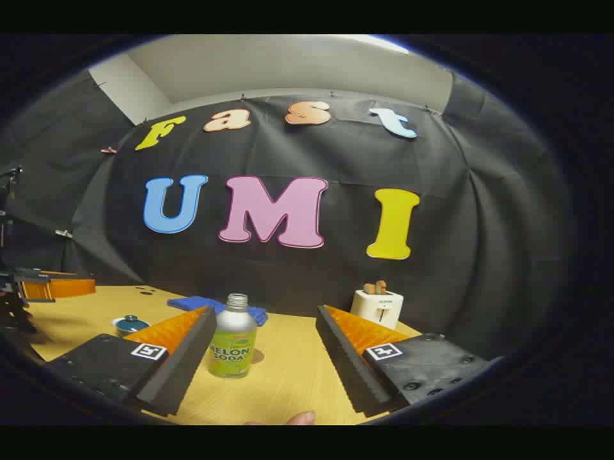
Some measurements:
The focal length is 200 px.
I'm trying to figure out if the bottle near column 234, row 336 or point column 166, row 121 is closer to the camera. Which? The bottle near column 234, row 336
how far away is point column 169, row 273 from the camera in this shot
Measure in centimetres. 64.1 centimetres
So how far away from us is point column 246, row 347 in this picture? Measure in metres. 0.232 metres
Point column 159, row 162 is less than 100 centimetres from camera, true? Yes
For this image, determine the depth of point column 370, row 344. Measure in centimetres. 8.2 centimetres
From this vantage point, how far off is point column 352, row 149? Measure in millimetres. 695 millimetres
